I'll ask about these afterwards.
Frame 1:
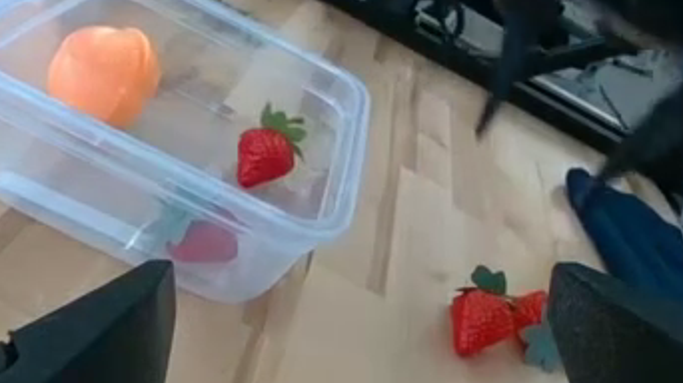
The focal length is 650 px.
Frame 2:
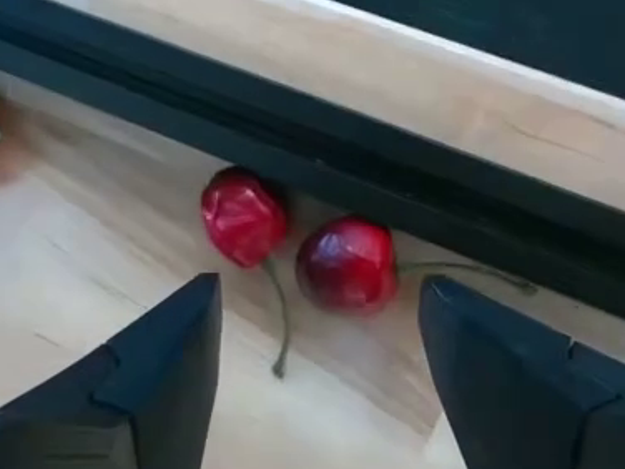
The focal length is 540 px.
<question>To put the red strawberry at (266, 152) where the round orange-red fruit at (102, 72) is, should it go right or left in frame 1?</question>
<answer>left</answer>
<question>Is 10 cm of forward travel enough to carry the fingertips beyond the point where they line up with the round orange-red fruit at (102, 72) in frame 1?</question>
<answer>no</answer>
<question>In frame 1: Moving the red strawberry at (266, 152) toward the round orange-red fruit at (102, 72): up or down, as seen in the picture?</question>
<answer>up</answer>
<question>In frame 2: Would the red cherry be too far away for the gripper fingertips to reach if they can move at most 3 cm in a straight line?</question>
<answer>no</answer>
